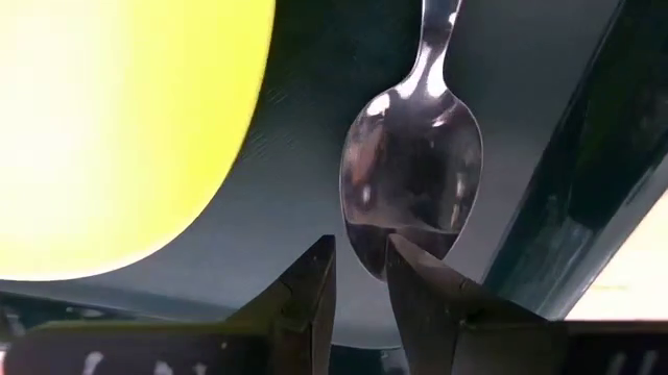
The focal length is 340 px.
depth at the spot at pixel 425,143 (inches)	4.5
d(the spot at pixel 507,230, the spot at pixel 425,143) (inches)	2.0
camera proximity the spot at pixel 537,93 vs the spot at pixel 473,205	spot at pixel 537,93
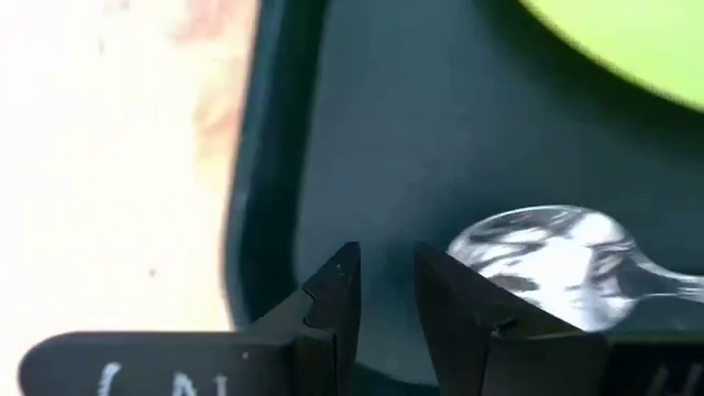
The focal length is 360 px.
depth at the spot at pixel 600,378 (inches)	1.4
d(the spot at pixel 562,103, the spot at pixel 64,107) (inches)	9.9
camera proximity the spot at pixel 209,202 vs the spot at pixel 562,103	spot at pixel 562,103
